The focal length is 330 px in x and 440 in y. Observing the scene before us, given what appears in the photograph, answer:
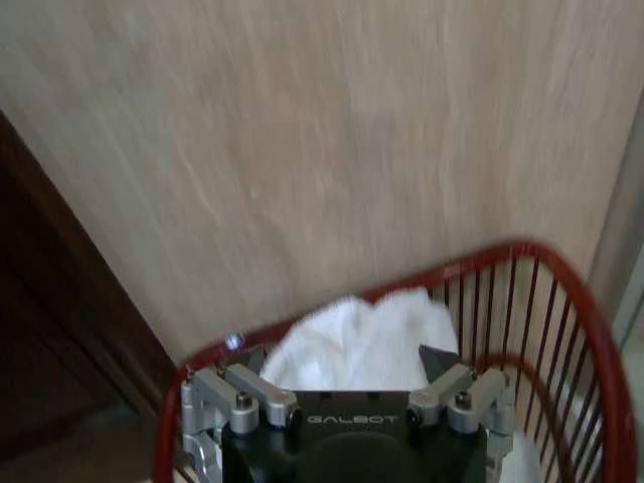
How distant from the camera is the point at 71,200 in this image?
0.271m

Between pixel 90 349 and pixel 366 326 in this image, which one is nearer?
pixel 366 326

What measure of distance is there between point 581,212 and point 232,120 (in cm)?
37.5

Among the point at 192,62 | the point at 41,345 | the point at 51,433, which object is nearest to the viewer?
the point at 192,62

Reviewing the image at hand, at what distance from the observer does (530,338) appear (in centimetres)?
38.5

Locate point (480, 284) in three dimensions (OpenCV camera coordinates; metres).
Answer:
(0.176, 0.033, 0.369)

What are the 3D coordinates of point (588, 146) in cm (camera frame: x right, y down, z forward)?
(26.1, -7.4, 32.1)

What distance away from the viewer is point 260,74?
25.0 cm

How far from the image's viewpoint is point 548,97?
0.291 metres

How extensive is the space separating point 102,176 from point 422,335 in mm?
289

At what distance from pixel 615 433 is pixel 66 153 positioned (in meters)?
0.429

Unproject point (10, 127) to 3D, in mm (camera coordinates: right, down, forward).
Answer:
(-225, -63, 230)

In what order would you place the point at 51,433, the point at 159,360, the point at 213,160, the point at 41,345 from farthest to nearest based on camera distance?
the point at 51,433
the point at 41,345
the point at 159,360
the point at 213,160

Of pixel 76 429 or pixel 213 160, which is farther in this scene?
pixel 76 429

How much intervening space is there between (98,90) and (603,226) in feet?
1.678

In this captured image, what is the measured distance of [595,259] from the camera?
0.392 meters

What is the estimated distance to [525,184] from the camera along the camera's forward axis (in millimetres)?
332

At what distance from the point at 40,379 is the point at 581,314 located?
2.400 feet

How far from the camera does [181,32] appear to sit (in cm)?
23.0

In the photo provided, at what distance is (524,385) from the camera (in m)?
0.417

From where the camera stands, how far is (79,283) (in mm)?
283

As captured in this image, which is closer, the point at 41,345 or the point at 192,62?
the point at 192,62

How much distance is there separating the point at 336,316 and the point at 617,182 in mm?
319
